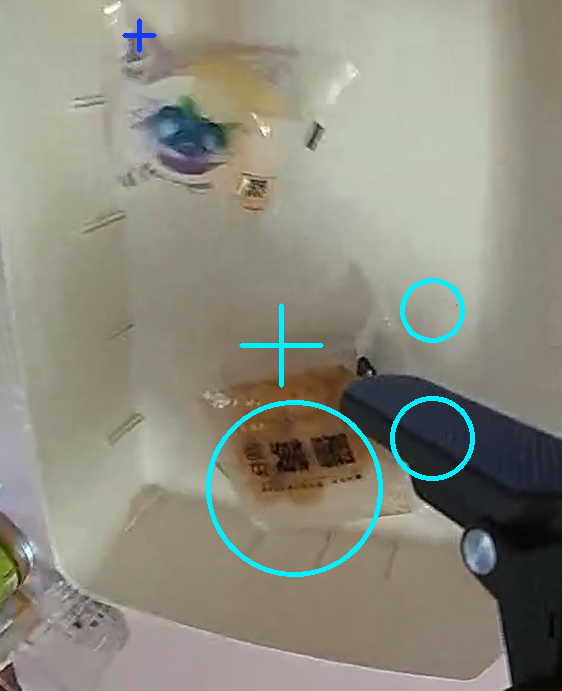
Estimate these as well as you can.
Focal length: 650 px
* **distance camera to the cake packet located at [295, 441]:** 11.3 inches
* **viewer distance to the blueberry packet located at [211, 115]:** 9.5 inches
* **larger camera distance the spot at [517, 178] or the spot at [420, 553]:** the spot at [420, 553]
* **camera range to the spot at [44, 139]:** 9.8 inches
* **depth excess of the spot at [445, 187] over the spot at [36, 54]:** 1.4 inches
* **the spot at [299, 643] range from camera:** 11.5 inches
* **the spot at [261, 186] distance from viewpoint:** 10.4 inches
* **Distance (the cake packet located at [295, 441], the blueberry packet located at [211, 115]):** 5.7 inches
